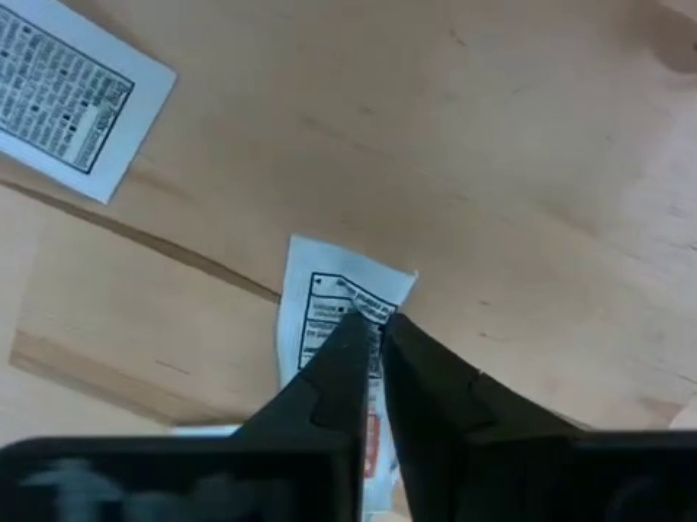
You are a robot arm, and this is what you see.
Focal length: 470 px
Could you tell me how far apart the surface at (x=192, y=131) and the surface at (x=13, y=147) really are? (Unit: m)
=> 0.036
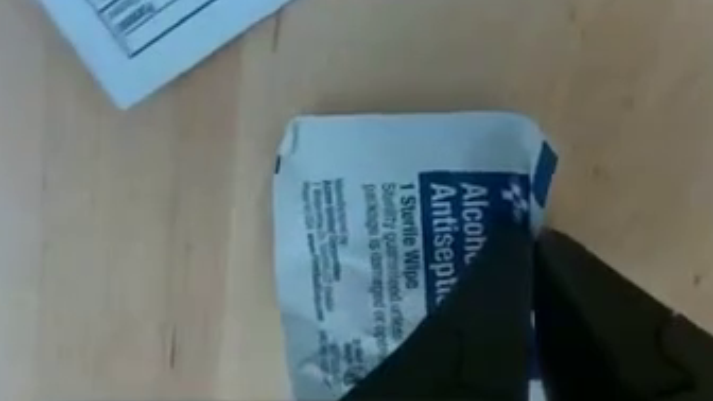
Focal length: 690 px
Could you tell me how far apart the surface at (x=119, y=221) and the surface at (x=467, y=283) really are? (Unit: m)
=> 0.055
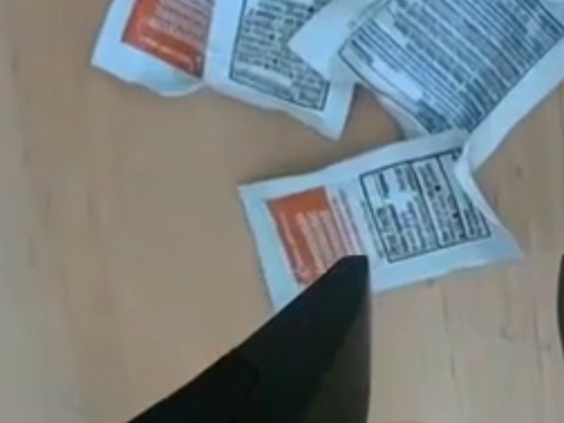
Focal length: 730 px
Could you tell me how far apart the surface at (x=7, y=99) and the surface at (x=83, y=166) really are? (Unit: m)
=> 0.024
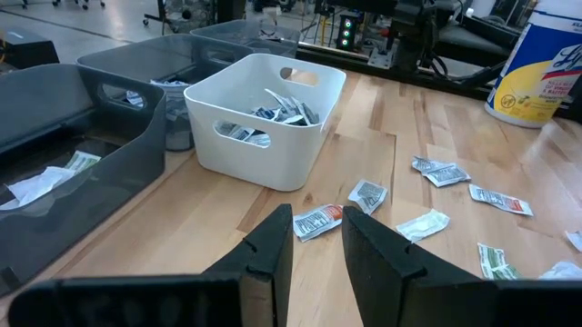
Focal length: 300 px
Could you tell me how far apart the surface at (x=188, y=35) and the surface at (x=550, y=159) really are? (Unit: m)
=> 0.573
